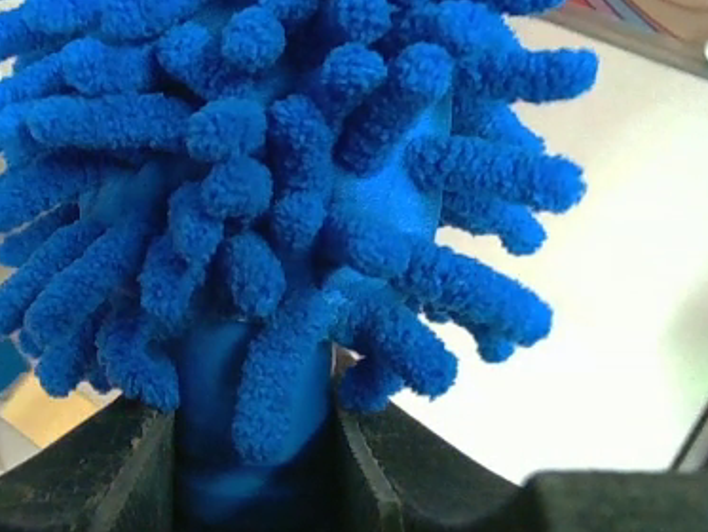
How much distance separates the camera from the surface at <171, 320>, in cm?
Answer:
I'd estimate 9.9 centimeters.
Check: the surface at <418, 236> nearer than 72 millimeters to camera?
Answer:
no
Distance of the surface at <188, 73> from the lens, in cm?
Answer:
It's roughly 9.8 centimeters from the lens.
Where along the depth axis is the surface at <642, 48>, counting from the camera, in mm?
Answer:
The camera is 716 millimeters from the surface at <642, 48>.
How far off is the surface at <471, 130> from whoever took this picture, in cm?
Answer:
11.2 centimeters.
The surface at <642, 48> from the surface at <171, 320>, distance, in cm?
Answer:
Somewhere around 71.1 centimeters.
